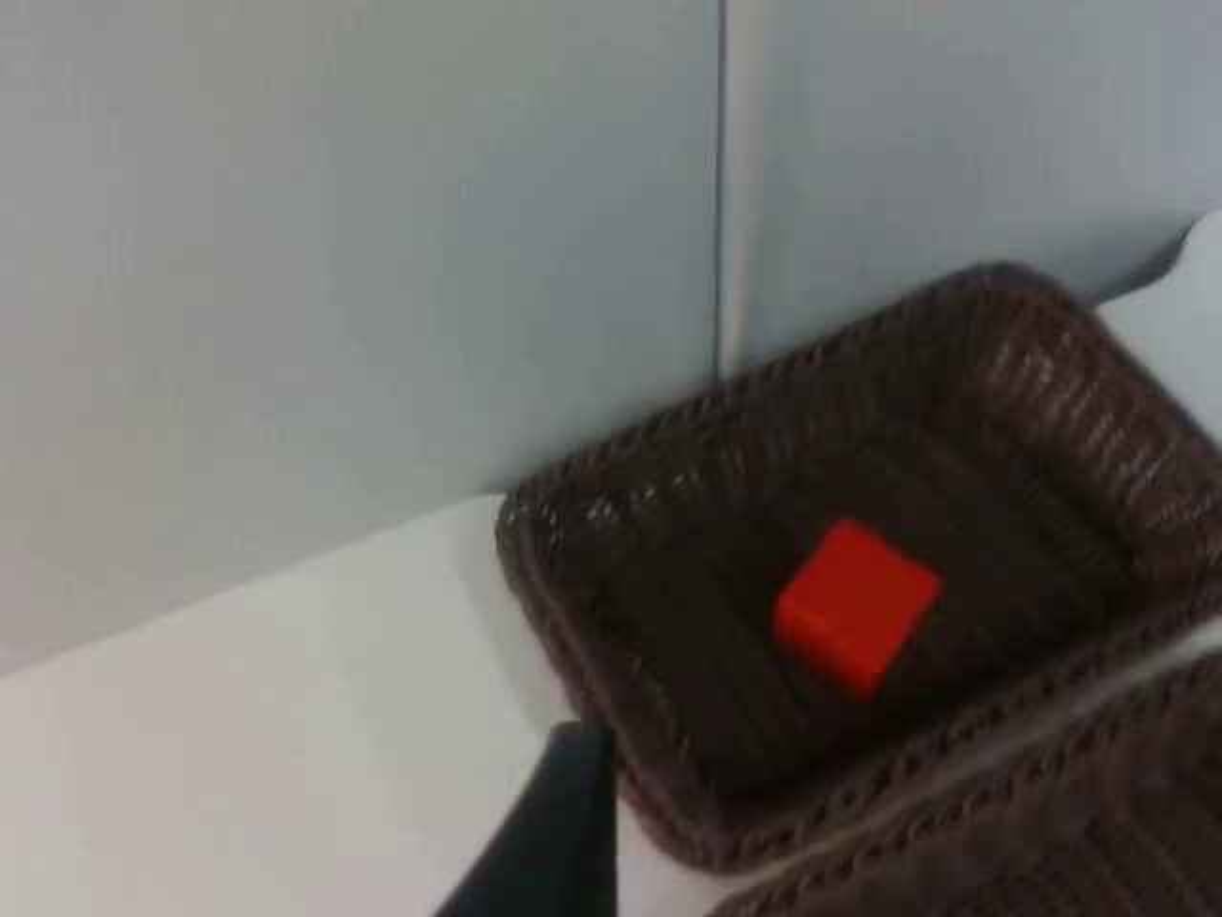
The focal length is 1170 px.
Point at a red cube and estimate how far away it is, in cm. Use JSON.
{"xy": [850, 610], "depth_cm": 47.1}
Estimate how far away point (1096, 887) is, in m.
0.466
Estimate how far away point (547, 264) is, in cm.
46.3
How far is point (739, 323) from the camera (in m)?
0.550
